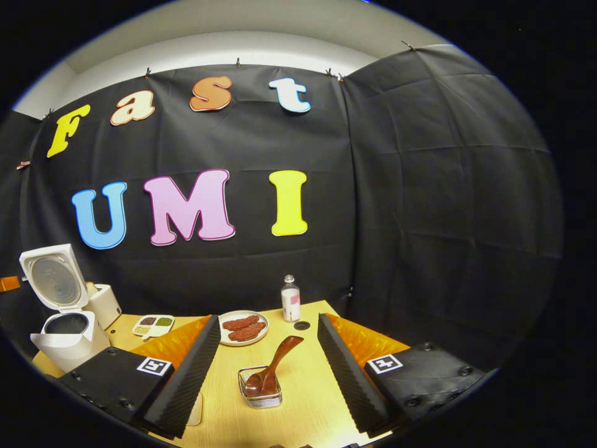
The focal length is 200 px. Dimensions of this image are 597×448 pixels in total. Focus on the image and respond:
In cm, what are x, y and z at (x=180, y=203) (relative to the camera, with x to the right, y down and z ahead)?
(-45.7, -9.7, 67.8)

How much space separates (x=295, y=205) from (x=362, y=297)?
628 millimetres

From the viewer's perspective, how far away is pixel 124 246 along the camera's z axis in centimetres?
57.9

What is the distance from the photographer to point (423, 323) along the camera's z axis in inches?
24.93

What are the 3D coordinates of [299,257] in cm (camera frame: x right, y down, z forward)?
(0.6, 17.3, 88.7)

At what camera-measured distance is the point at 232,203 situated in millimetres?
764

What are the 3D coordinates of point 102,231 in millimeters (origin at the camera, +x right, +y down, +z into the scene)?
(-807, 31, 527)

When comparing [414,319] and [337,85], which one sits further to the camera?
[337,85]

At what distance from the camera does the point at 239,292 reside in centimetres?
78.6

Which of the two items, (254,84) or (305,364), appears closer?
(305,364)

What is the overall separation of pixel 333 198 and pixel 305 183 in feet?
0.538

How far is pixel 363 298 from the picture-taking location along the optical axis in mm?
929

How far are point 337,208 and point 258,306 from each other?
25.40 inches

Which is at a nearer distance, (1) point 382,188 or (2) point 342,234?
(1) point 382,188

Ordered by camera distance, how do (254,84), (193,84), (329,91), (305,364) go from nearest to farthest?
(305,364) → (193,84) → (254,84) → (329,91)

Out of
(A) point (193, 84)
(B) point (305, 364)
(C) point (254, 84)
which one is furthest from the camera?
(C) point (254, 84)

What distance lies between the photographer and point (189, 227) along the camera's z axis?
69.8 centimetres

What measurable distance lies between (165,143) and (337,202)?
85.3 centimetres

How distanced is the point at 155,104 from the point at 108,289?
0.960m

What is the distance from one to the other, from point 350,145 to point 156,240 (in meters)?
1.084

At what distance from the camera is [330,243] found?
949 mm

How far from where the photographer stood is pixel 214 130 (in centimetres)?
72.6

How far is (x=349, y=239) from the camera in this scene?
3.269 ft
